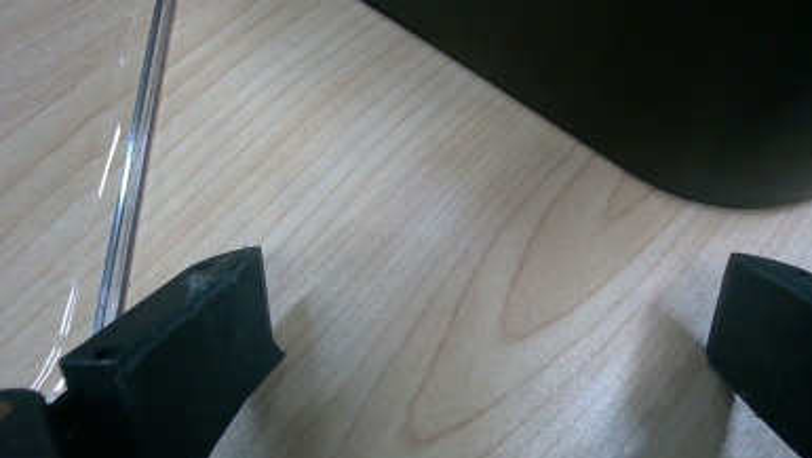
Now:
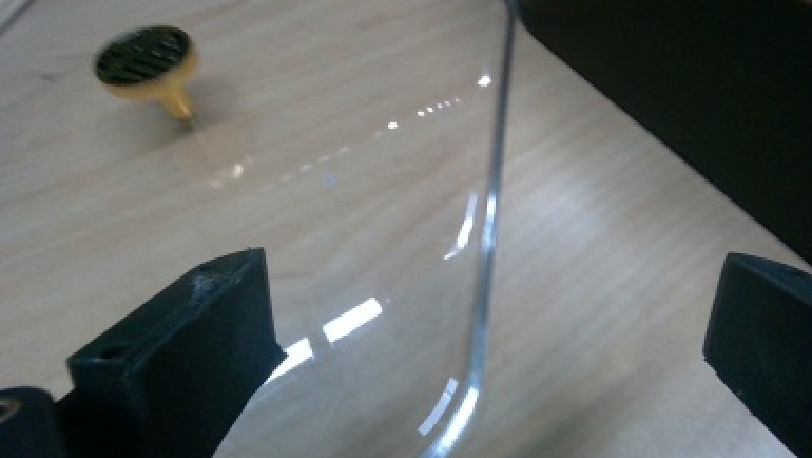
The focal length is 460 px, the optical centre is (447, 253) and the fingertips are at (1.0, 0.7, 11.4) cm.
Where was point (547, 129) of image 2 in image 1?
[231, 12]
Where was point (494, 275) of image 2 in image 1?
[144, 205]
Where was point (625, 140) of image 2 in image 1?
[328, 10]
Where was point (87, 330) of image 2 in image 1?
out of view
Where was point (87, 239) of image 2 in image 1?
out of view
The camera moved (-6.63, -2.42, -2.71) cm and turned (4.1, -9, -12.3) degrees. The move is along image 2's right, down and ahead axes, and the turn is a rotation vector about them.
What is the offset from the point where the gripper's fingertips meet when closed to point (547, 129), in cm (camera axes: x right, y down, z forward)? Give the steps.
Match in image 1: (231, 12)
Lens distortion: small
With the camera's turn undone = (231, 12) rotated by (-4.1, 9, 12.3) degrees = (366, 33)
Parallax in x = 366 - 547 = -181 px
Pixels from centre = 366 - 447 = -81 px
Depth = (focal length * move right - pixels from centre * move ahead) / parallax = (460 * (-6.63) - (-81) * (-2.71)) / (-181) = (-3049.8 - 219.51) / (-181) = -3269.31 / (-181) = 18.1 cm
Right of the camera = (x - centre x) * depth / focal length = (547 - 447) * 18.1 / 460 = 3.9 cm
Down from the camera = (y - centre y) * depth / focal length = (129 - 253) * 18.1 / 460 = -4.9 cm
Offset = (right, down, depth) - fingertips = (3.9, -4.9, 18.1) - (1.0, 0.7, 11.4) = (2.9, -5.6, 6.7) cm
Between the fingers? no
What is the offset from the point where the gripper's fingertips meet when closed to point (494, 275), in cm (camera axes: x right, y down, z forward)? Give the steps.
Match in image 1: (144, 205)
Lens distortion: small
With the camera's turn undone = (144, 205) rotated by (-4.1, 9, 12.3) degrees = (252, 190)
Parallax in x = 252 - 494 = -242 px
Pixels from centre = 252 - 447 = -195 px
Depth = (focal length * move right - pixels from centre * move ahead) / parallax = (460 * (-6.63) - (-195) * (-2.71)) / (-242) = (-3049.8 - 528.45) / (-242) = -3578.25 / (-242) = 14.8 cm
Right of the camera = (x - centre x) * depth / focal length = (494 - 447) * 14.8 / 460 = 1.5 cm
Down from the camera = (y - centre y) * depth / focal length = (275 - 253) * 14.8 / 460 = 0.7 cm
Offset = (right, down, depth) - fingertips = (1.5, 0.7, 14.8) - (1.0, 0.7, 11.4) = (0.5, 0.0, 3.4) cm
Between the fingers? no
